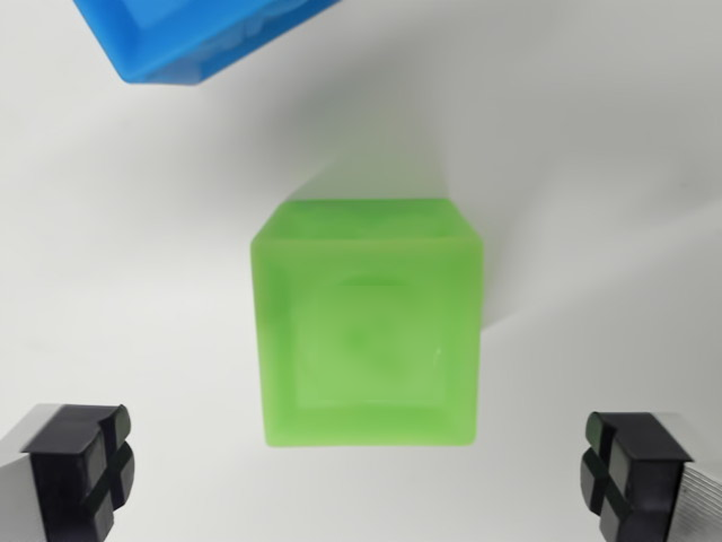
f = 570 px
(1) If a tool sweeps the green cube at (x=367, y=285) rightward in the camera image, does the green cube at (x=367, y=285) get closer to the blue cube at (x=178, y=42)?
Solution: No.
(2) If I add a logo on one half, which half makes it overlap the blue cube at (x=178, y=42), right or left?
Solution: Left.
